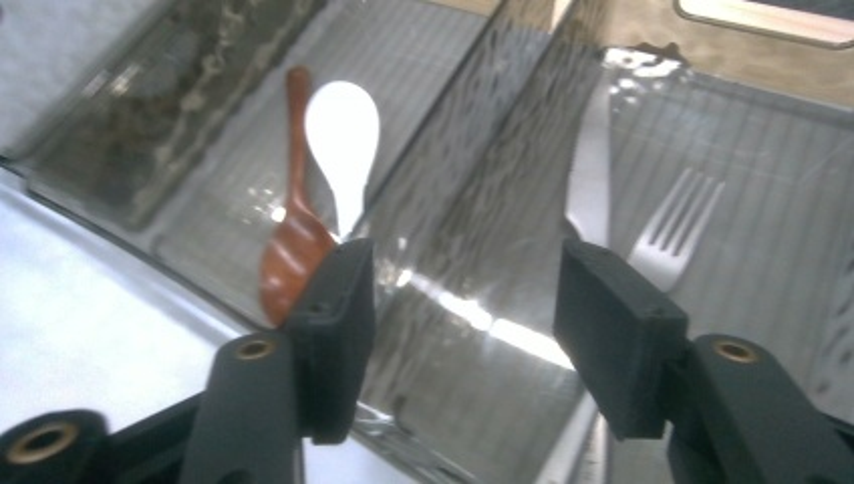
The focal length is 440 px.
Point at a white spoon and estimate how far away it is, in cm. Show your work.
Pixel: (343, 115)
Endpoints: (317, 160), (373, 160)
Span in pixels = 373 - 317 = 56 px
Actual span ≈ 3.3 cm
Depth = focal length · actual span / span in pixels = 440 · 3.3 / 56 = 25.9 cm
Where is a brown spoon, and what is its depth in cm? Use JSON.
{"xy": [301, 245], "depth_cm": 22.2}
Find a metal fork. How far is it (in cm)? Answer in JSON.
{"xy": [667, 240], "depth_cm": 21.7}
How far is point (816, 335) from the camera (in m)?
0.190
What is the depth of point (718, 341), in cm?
6.7
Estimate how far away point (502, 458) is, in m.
0.187
